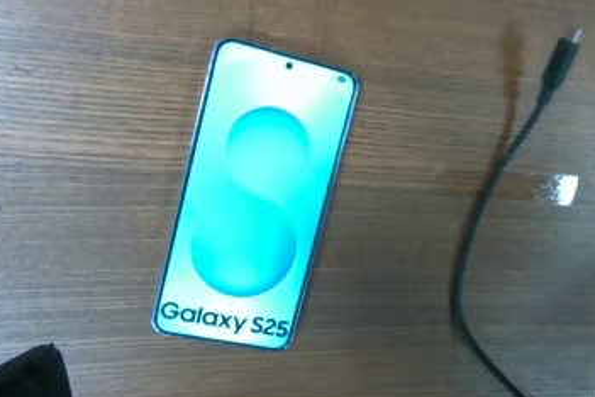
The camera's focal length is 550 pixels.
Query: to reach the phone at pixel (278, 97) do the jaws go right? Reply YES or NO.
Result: NO.
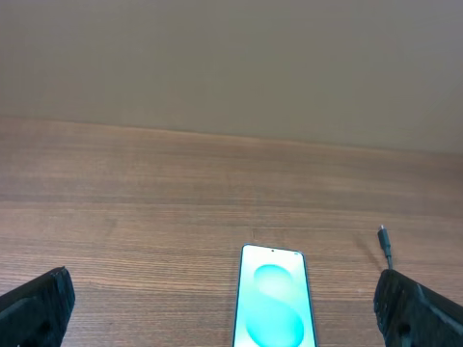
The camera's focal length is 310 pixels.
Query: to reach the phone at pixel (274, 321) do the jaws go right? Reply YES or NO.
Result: YES.
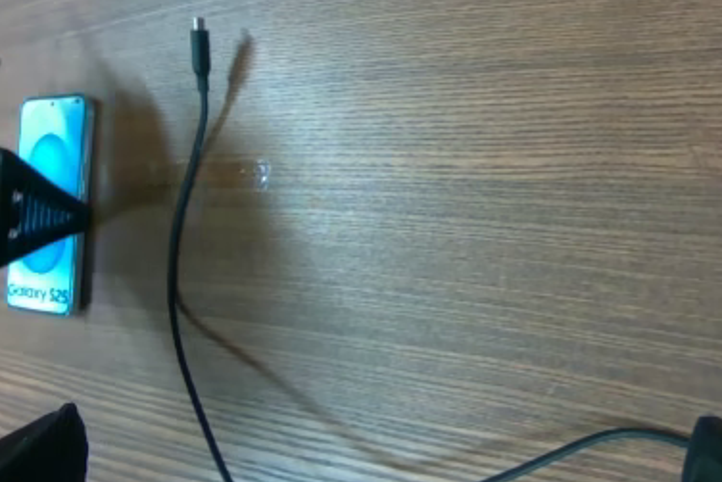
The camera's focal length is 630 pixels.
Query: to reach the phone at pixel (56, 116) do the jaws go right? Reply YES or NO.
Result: NO.
